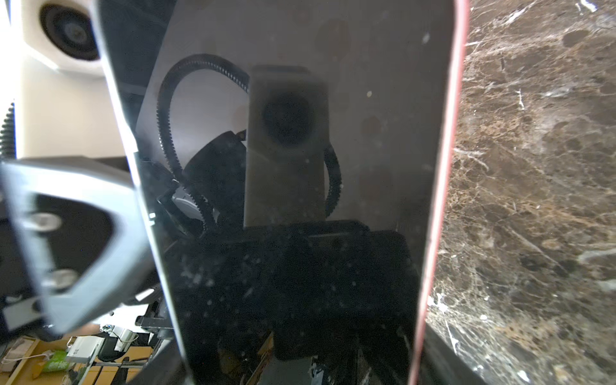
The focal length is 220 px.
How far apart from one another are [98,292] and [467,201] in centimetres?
26.2

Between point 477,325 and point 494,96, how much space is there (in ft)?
0.697

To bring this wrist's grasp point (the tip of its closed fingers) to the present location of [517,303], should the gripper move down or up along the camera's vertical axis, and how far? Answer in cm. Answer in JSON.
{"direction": "down", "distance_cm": 2.5}

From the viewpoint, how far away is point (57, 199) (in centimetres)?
6.6

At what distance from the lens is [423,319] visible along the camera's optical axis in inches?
2.65

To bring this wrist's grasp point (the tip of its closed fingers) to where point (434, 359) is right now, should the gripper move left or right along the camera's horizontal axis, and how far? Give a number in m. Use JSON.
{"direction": "right", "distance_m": 0.038}

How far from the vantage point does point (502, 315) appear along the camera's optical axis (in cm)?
15.8

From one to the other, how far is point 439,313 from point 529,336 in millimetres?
55

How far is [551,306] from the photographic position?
143 mm

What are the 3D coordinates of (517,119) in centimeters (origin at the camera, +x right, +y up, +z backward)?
(20.0, 6.4, -20.4)

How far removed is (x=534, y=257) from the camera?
6.24 inches

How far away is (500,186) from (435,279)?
0.316 feet

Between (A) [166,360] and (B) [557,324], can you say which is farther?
(B) [557,324]

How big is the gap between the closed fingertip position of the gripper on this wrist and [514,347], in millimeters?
159

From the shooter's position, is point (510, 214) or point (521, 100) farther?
point (521, 100)

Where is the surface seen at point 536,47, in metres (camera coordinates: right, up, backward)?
(0.232, 0.136, -0.217)

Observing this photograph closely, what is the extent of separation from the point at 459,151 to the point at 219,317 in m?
0.265

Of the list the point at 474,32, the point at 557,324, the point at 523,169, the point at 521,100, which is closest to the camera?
the point at 557,324

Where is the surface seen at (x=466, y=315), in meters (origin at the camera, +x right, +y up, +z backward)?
(0.128, -0.094, -0.174)

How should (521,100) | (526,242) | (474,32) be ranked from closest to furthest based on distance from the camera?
1. (526,242)
2. (521,100)
3. (474,32)

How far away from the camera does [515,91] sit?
21.6cm

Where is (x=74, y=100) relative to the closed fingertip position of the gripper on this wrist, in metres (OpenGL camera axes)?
(-0.115, 0.092, -0.010)

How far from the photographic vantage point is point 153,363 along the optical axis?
62mm

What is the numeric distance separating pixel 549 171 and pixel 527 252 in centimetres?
6.5

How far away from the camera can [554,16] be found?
217 millimetres

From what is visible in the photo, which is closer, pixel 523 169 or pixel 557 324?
pixel 557 324

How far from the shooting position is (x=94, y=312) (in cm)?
7.6
